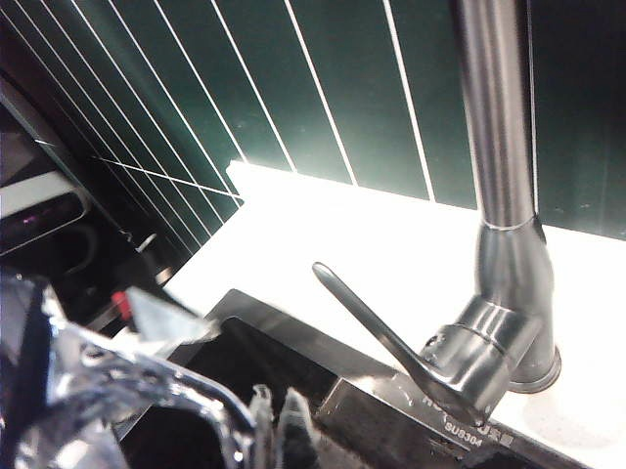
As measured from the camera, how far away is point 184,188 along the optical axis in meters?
0.687

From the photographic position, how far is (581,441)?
25.8cm

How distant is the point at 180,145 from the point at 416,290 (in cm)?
37.9

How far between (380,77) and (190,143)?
13.17 inches

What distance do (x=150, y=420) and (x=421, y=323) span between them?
9.54 inches

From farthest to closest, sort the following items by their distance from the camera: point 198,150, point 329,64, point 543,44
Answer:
point 198,150 > point 329,64 > point 543,44

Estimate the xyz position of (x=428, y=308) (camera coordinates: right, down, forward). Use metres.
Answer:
(0.088, 0.060, 0.355)

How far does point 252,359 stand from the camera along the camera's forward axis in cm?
38.0

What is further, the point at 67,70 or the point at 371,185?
the point at 67,70

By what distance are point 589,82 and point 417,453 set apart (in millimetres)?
234

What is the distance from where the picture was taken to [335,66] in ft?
1.048

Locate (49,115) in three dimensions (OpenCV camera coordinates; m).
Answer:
(-0.483, -0.211, 0.802)

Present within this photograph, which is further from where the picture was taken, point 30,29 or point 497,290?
point 30,29

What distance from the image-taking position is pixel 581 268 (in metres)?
0.295

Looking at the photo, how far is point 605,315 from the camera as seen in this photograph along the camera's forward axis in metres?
0.302

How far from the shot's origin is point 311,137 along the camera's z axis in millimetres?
399

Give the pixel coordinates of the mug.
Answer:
(108, 392)

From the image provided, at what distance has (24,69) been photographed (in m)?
0.756
